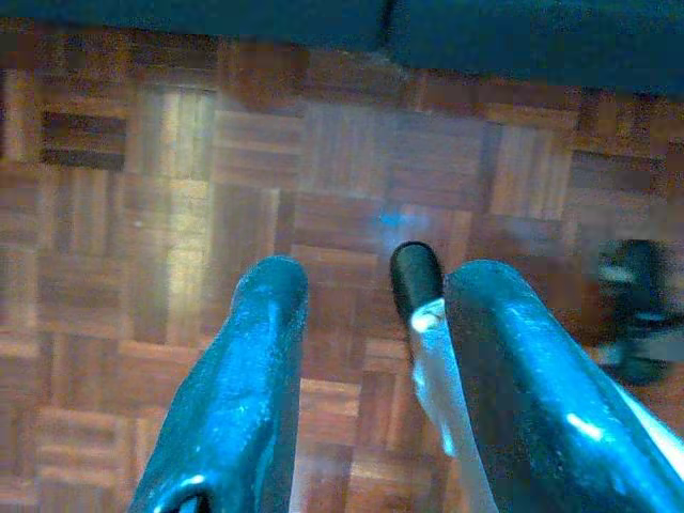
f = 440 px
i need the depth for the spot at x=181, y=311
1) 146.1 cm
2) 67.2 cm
2)
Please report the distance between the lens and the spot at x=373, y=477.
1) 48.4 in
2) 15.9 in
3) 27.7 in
3)
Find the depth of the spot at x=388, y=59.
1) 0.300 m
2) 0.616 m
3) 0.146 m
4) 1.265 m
2)
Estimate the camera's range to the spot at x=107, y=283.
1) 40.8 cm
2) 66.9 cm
2)
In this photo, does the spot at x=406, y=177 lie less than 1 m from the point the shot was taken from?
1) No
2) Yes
2)
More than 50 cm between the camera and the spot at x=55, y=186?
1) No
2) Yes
2)
